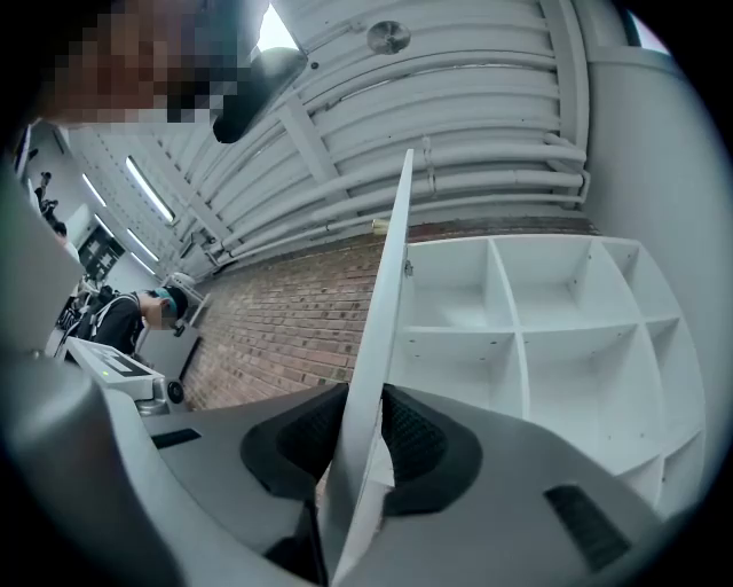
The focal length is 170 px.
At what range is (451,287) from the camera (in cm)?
67.0

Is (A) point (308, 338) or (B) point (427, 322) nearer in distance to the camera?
(B) point (427, 322)

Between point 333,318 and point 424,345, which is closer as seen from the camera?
point 424,345

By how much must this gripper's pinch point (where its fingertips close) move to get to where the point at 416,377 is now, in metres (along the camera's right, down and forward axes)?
(0.179, 0.221, 0.437)

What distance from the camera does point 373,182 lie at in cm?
131.4

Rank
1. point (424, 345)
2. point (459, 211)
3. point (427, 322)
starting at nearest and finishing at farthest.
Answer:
1. point (424, 345)
2. point (427, 322)
3. point (459, 211)

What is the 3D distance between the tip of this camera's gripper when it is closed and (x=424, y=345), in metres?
0.380

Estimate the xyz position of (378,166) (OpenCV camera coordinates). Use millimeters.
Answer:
(79, -790, 902)

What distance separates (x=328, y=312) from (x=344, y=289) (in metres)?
0.174

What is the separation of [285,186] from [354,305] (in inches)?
58.22

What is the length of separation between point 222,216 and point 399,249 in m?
2.926

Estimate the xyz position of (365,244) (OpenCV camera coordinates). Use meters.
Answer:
(0.003, -0.391, 1.262)

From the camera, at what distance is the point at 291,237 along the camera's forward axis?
149.3 centimetres

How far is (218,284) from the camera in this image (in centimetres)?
218.1

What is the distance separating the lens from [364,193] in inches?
55.40

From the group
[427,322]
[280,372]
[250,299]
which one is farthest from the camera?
[250,299]

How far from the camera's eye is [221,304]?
1701 millimetres

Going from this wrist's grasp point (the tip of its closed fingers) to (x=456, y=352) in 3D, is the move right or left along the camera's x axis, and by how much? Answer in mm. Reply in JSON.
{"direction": "right", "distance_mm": 260}

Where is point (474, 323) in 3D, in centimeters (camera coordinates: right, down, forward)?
(39.9, 9.8, 56.6)

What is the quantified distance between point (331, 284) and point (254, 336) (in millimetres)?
680

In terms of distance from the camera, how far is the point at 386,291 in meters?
0.117

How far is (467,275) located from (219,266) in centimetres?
331.2

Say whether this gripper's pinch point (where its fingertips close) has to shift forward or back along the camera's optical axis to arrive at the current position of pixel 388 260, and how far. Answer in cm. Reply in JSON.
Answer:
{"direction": "forward", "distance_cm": 2.2}

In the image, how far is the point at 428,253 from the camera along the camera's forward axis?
1.886 feet

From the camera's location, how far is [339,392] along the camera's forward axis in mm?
93

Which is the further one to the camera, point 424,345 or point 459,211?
point 459,211

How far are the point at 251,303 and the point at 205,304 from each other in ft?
3.911
